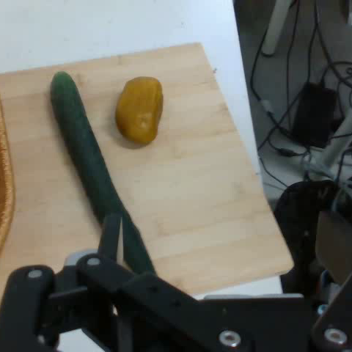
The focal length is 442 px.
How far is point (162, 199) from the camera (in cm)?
53.5
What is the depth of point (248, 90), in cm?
145.6
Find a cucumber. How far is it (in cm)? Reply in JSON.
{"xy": [86, 157], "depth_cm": 52.1}
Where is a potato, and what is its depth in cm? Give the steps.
Position in the image: (139, 109)
Edges: (117, 104), (161, 114)
Apparent span = sqrt((161 - 117)**2 + (114 - 104)**2) = 45 px
Physical span ~ 5.8 cm
Distance from the camera = focal length * physical span / apparent span = 442 * 5.8 / 45 = 57.0 cm
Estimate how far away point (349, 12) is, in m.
1.608
